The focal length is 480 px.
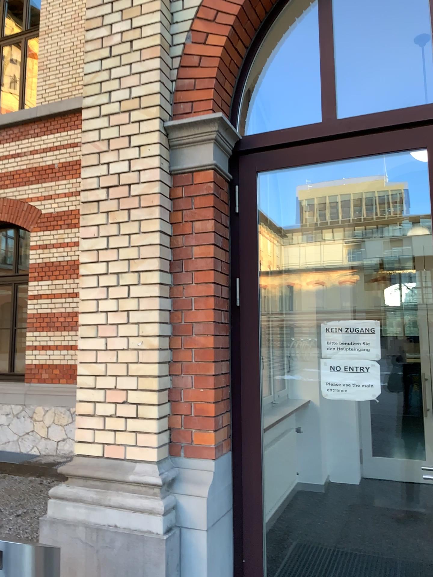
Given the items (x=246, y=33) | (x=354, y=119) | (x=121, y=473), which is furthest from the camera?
(x=246, y=33)

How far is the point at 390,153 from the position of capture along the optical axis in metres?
2.56

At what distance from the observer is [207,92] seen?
2.75m

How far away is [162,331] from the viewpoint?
2496 millimetres

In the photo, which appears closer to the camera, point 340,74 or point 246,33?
point 246,33

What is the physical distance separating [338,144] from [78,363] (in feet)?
6.14

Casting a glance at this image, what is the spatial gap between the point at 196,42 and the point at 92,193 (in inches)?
42.0

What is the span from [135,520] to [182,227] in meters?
1.51

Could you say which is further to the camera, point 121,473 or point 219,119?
point 219,119

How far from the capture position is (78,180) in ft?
9.17

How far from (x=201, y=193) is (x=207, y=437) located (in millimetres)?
1320

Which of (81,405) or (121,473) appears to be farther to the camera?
(81,405)

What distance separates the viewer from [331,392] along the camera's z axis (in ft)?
8.37

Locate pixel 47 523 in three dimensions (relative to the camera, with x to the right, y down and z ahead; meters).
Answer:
(-0.88, 1.25, 2.49)

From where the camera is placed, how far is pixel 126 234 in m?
2.62

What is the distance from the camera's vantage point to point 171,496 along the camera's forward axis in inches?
93.4

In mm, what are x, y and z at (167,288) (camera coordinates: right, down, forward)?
(-258, 33, 2535)

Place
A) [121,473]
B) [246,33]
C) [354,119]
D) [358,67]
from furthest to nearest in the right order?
[358,67] > [246,33] > [354,119] > [121,473]

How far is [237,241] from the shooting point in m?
2.72

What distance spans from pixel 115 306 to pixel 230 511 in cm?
124

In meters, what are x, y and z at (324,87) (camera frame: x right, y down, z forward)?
(0.62, -1.11, 2.73)

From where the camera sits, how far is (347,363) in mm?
2527

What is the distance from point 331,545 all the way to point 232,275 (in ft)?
8.51
